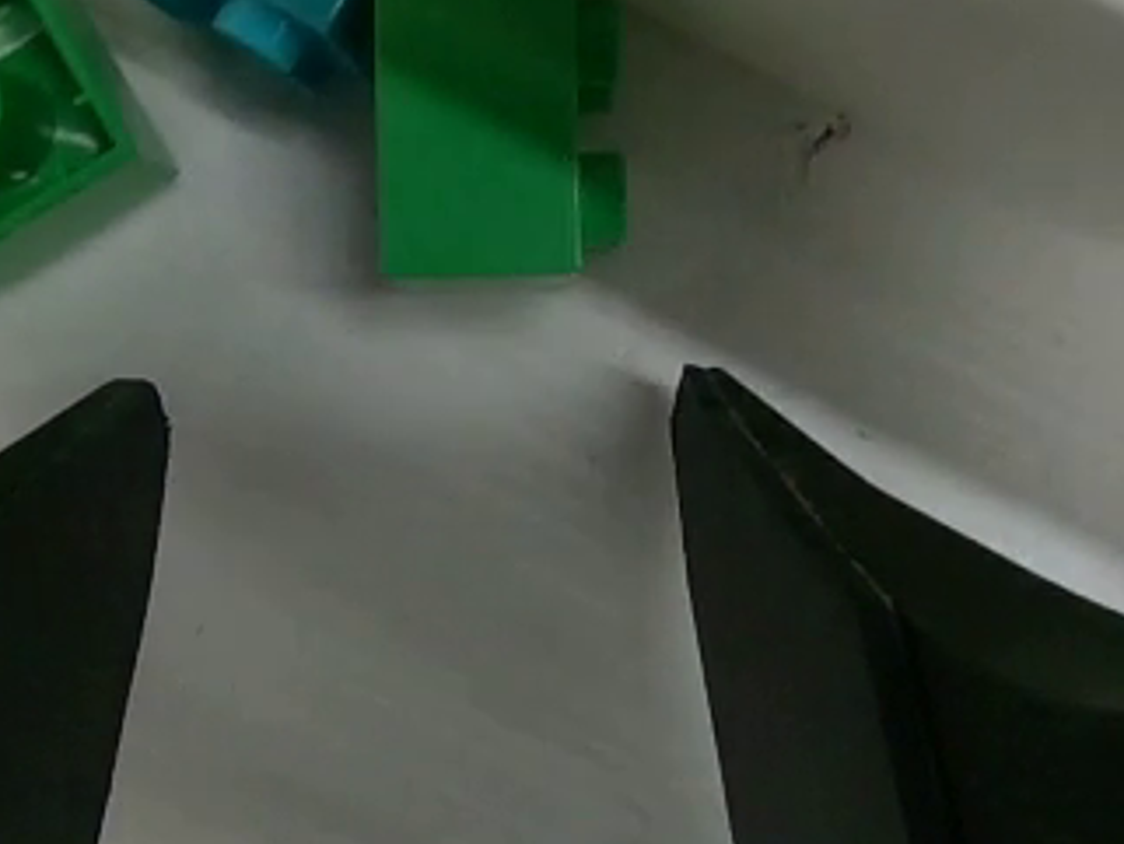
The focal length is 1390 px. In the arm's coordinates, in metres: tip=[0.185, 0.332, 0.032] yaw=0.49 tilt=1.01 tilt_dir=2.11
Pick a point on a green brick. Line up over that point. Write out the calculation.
Green brick: at (495, 120)
Where the gripper would land: (427, 406)
Error right in the image ≈ 0.010 m
Error up in the image ≈ 0.027 m
Image right, in the arm's axes = (cos(yaw), sin(yaw)) = (cos(0.49), sin(0.49)) = (0.882, 0.471)
Image up, in the arm's axes = (-sin(yaw), cos(yaw)) = (-0.471, 0.882)
Move = error right · image right + error up · image up = 0.010 · (0.882, 0.471) + 0.027 · (-0.471, 0.882) = (-0.004, 0.029) m
Goal = tip + move = (0.185, 0.332) + (-0.004, 0.029) = (0.181, 0.361) m
Distance to move = √((-0.004)² + 0.029²) = 0.029 m
Lined up before the move (within 0.02 m)? 0.029 ≥ 0.02, so no
